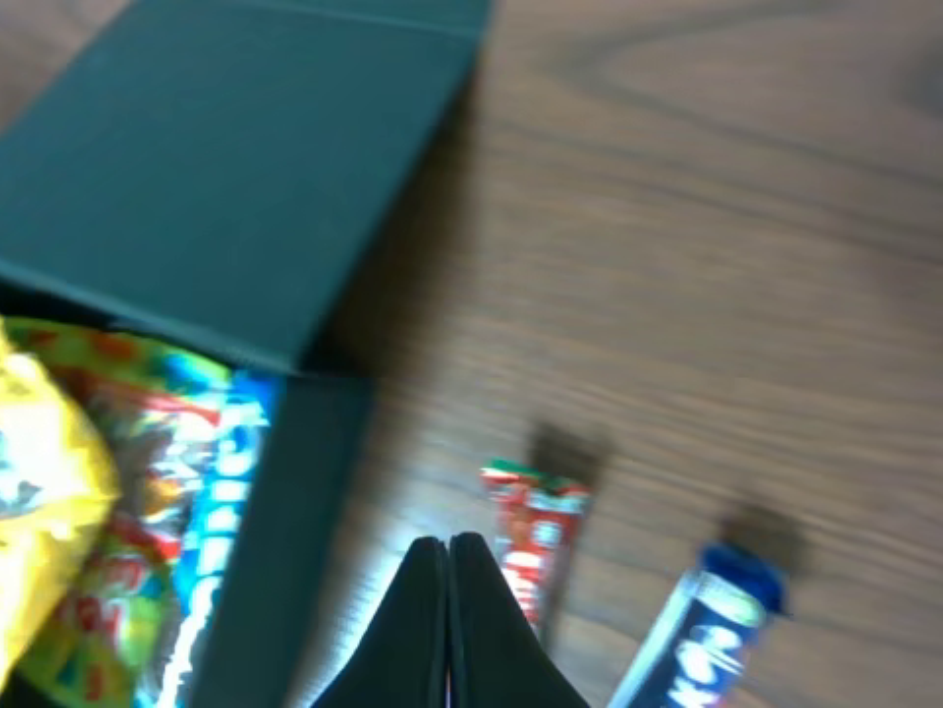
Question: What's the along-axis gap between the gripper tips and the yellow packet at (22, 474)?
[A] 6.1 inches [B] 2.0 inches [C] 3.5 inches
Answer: [A]

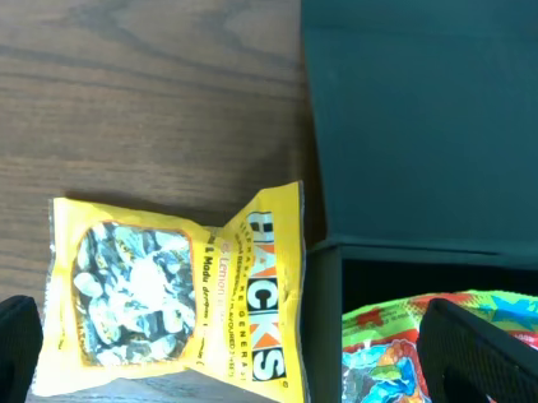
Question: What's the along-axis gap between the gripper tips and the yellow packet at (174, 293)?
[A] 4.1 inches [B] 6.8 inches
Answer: [A]

